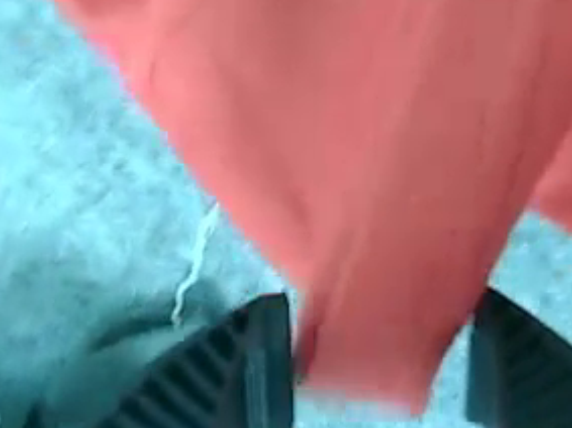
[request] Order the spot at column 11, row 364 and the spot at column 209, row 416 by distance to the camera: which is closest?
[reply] the spot at column 209, row 416
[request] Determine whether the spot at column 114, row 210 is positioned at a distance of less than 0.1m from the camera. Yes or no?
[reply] no
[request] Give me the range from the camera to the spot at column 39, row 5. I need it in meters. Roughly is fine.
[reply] 0.24m
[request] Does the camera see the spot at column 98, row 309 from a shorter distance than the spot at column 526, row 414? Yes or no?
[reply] no
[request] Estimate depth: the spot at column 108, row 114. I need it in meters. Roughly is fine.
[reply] 0.24m
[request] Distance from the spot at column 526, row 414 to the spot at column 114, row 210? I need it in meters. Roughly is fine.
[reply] 0.16m
